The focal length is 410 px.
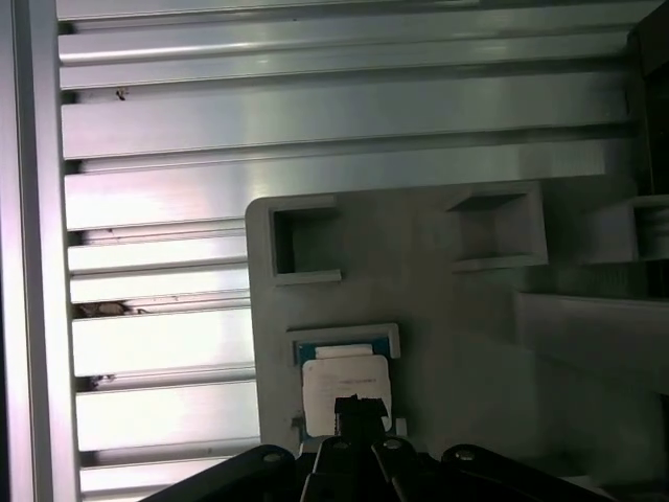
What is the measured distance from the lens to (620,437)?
22.1cm

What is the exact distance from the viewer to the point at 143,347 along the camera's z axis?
224 millimetres

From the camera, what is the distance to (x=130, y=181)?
0.744 ft

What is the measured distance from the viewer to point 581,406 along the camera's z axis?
221 mm

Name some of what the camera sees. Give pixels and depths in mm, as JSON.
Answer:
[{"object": "cpu", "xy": [343, 374], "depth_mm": 205}]

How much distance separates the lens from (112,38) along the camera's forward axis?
9.07 inches

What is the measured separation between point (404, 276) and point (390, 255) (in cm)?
1.3

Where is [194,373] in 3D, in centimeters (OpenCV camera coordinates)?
(-7.6, 6.4, 22.4)

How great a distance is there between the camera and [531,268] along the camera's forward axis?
8.79 inches

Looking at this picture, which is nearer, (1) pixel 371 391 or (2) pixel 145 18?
(1) pixel 371 391

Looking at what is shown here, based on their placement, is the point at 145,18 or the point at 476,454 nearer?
the point at 476,454

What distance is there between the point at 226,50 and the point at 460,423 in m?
0.24

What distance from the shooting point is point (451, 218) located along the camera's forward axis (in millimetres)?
223

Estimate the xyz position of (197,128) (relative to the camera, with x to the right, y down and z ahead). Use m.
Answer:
(-0.076, -0.071, 0.229)

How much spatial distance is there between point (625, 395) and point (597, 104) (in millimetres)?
163

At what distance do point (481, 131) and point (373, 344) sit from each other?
0.13 metres

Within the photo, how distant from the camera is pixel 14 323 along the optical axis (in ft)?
0.72

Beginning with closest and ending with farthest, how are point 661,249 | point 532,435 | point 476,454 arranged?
point 476,454 < point 661,249 < point 532,435
